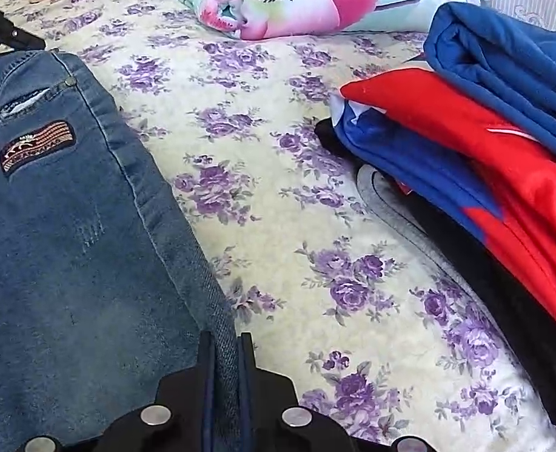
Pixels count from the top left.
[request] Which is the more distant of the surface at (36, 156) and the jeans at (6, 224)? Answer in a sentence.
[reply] It's the surface at (36, 156).
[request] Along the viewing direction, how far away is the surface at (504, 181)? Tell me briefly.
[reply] 6.4 in from the camera.
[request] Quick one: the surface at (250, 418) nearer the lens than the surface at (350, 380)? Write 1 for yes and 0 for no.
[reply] 1
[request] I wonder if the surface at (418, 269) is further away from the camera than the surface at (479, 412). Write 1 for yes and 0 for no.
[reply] 1
